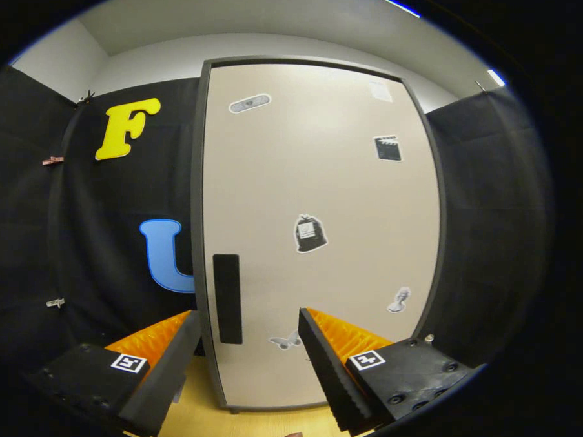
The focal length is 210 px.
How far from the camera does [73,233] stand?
0.481 m

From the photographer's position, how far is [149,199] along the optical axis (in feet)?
1.958

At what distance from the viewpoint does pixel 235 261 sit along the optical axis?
23.4 centimetres

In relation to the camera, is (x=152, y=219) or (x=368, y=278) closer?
(x=368, y=278)

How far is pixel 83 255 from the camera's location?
496mm

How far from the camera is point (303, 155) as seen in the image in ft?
0.806

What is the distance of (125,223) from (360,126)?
75.2 cm

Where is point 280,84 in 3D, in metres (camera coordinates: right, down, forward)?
(-0.004, -0.219, 0.244)

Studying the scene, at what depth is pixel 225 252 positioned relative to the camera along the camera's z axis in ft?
0.764

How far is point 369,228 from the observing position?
0.836ft

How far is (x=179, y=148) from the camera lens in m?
0.631

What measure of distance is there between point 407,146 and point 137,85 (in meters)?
1.055

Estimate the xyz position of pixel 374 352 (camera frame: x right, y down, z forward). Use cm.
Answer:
(4.1, 6.6, 7.1)

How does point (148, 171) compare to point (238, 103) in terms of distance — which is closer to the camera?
point (238, 103)

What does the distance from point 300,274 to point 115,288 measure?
2.442ft

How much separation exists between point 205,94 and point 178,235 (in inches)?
20.99

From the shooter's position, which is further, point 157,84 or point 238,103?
point 157,84

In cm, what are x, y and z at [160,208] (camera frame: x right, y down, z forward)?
(-43.3, -4.0, 60.8)

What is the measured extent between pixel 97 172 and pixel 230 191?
729mm

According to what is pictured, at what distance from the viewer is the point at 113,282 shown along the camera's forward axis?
53.7 centimetres

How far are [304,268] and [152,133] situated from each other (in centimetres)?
76.3
